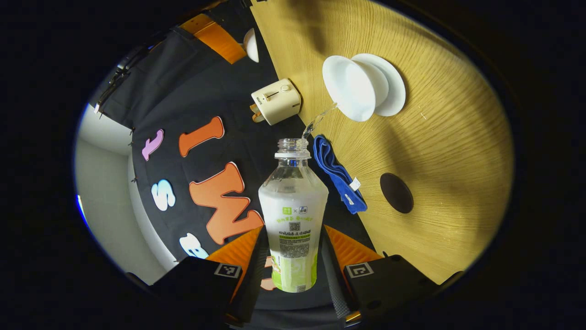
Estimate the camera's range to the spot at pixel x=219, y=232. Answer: Its depth is about 55.4 cm.
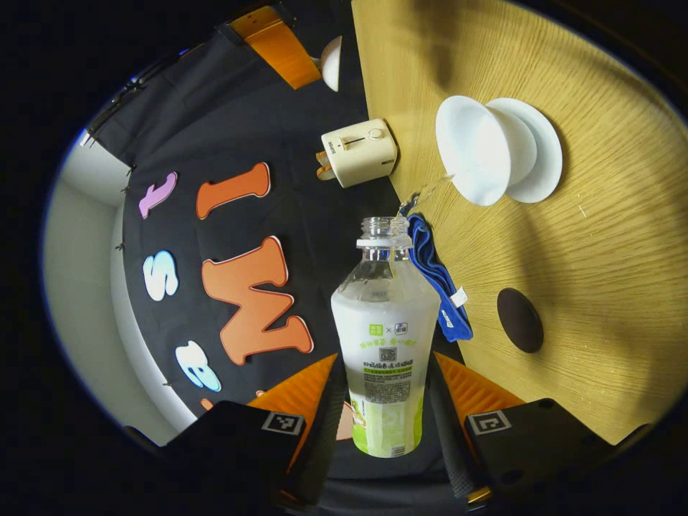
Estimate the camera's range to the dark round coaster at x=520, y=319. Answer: Its depth is about 18.4 cm.
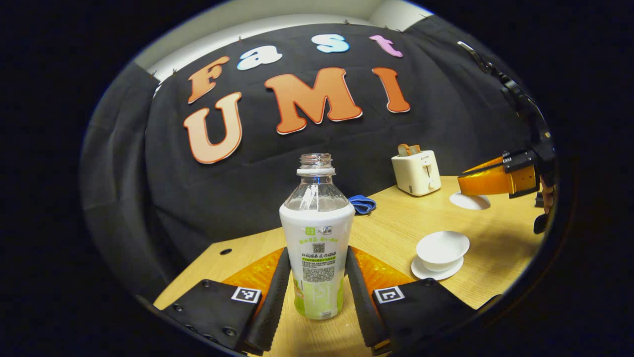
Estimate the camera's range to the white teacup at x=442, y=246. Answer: Its depth is about 14.2 cm.
